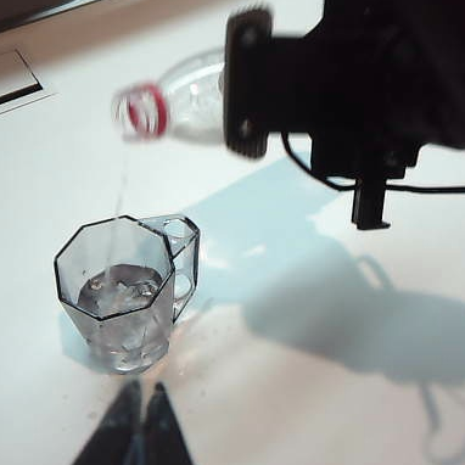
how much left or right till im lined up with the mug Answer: That's 52 millimeters left.
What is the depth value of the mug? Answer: Around 440 millimeters.
